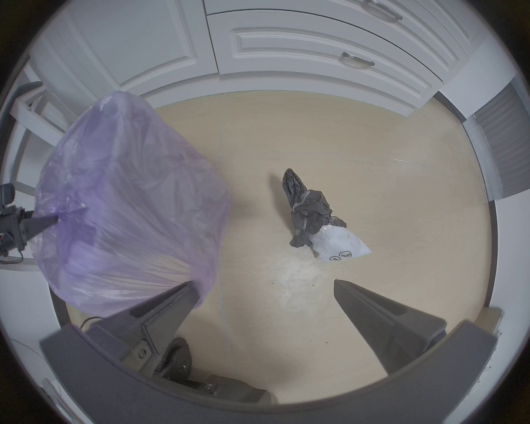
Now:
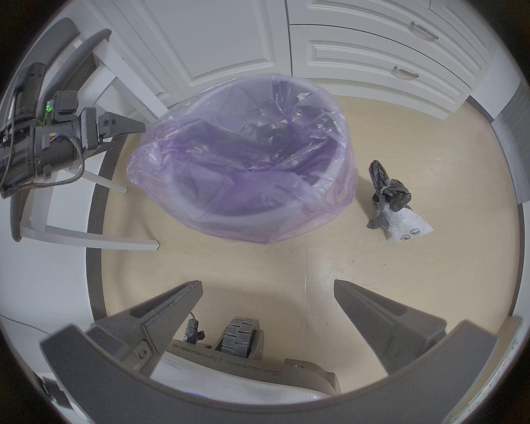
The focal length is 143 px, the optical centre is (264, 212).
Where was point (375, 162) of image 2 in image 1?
[289, 172]
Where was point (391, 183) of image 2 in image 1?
[306, 199]
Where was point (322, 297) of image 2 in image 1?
[242, 319]
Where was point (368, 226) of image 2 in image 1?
[292, 244]
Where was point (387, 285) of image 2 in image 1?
[318, 306]
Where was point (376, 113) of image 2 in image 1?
[318, 108]
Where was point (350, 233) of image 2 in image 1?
[269, 252]
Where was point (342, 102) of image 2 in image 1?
[279, 98]
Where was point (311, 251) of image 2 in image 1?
[224, 272]
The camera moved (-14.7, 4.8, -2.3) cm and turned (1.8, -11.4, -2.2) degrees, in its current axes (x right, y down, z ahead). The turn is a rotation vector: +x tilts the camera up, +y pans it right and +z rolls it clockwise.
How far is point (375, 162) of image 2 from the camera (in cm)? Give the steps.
In image 1: (289, 172)
Lens distortion: too large to triangulate
Estimated depth ~ 25.1 cm
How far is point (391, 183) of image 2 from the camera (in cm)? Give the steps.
In image 1: (306, 199)
Lens distortion: too large to triangulate
Estimated depth ~ 23.3 cm
